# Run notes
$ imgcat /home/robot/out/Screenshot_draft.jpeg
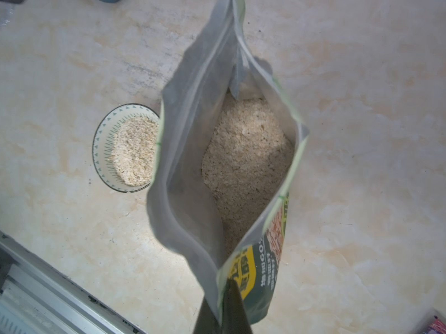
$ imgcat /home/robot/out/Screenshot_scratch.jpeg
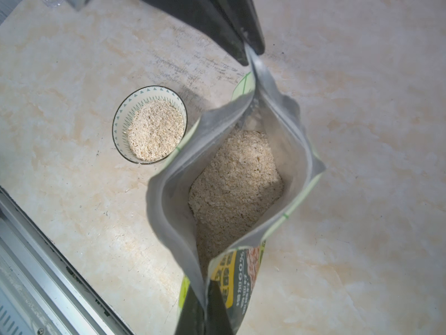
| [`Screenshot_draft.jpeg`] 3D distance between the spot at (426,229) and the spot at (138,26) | 0.524 m |
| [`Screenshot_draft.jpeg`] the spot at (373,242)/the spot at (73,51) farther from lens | The spot at (73,51) |
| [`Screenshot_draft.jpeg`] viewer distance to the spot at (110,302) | 0.309 m |
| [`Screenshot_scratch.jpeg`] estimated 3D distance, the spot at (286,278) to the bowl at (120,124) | 0.314 m |
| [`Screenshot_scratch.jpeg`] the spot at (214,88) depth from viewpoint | 0.338 m |
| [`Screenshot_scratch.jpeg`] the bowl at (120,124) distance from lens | 0.274 m |
